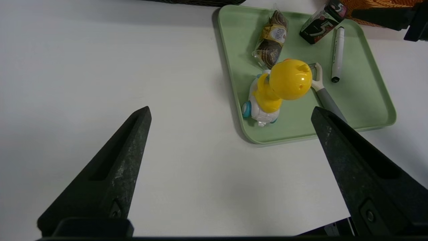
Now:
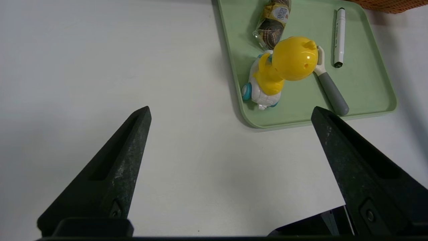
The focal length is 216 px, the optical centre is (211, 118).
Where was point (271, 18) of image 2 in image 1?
[269, 39]
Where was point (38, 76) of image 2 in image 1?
[53, 99]
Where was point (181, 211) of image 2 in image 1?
[184, 225]
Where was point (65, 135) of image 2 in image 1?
[76, 153]
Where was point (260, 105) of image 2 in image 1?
[259, 122]
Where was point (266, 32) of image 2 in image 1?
[265, 53]
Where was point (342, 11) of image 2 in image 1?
[341, 30]
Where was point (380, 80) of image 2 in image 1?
[379, 93]
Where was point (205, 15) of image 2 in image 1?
[206, 37]
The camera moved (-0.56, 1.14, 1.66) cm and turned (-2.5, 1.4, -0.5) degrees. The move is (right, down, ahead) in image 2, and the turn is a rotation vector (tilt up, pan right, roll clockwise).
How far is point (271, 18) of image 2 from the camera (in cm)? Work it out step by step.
Same point in image 1: (269, 39)
Lens distortion: small
Corrected for the turn = (269, 39) rotated by (2.5, -1.4, 0.5) degrees = (265, 29)
Shift in y = 29 - 18 = 11 px
Pixels from centre = 29 - 118 = -89 px
Depth = (focal length * move down - pixels from centre * move ahead) / shift = (216 * 1.14 - (-89) * 1.66) / 11 = (246.24 - (-147.74)) / 11 = 393.98 / 11 = 35.8 cm
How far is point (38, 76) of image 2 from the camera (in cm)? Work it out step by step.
Same point in image 1: (53, 99)
Lens distortion: small
Corrected for the turn = (53, 99) rotated by (2.5, -1.4, 0.5) degrees = (44, 88)
Shift in y = 88 - 76 = 12 px
Pixels from centre = 88 - 118 = -30 px
Depth = (focal length * move down - pixels from centre * move ahead) / shift = (216 * 1.14 - (-30) * 1.66) / 12 = (246.24 - (-49.8)) / 12 = 296.04 / 12 = 24.7 cm
